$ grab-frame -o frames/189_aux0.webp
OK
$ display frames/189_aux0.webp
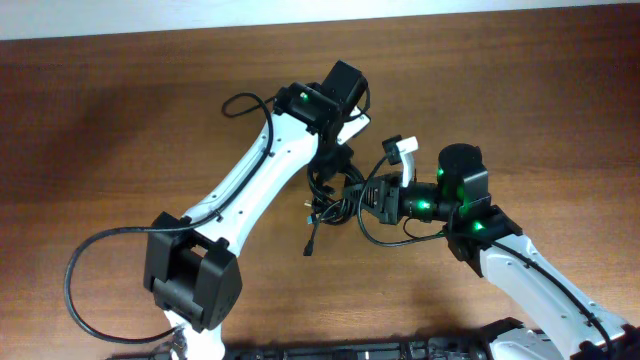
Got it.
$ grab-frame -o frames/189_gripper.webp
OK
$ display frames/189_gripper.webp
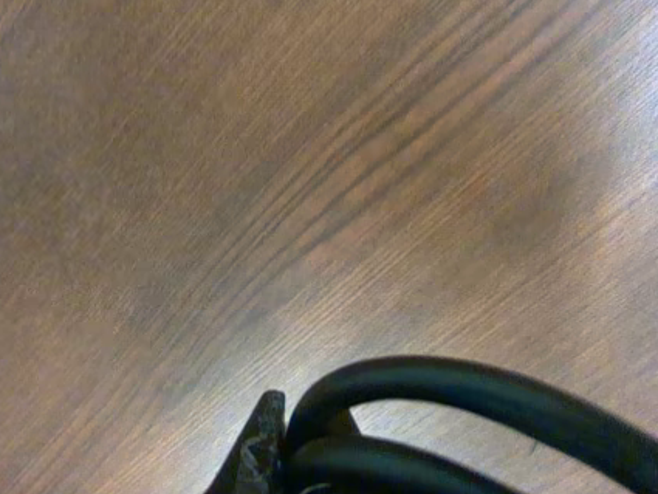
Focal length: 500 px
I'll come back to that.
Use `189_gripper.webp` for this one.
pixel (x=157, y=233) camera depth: 23.3 cm
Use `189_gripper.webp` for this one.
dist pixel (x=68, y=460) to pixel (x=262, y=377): 13.2 cm
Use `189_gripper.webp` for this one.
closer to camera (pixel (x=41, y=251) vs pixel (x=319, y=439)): Pixel (x=319, y=439)
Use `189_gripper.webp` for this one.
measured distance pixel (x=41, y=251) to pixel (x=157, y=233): 6.3 cm
